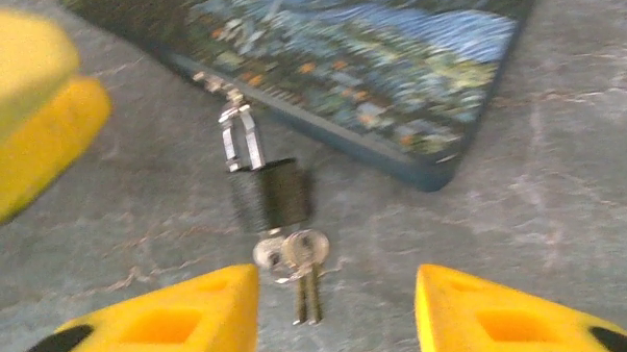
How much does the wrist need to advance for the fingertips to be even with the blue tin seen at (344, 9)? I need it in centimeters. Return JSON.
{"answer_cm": 6.3}
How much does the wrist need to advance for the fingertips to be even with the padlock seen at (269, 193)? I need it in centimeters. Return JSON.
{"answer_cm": 7.3}
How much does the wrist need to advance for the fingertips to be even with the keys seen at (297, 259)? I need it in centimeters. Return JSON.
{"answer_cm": 7.1}
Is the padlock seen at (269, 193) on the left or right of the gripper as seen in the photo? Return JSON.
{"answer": "left"}
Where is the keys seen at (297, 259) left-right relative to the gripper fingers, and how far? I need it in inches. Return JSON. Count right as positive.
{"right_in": -0.7}
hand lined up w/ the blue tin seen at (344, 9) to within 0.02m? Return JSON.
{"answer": false}
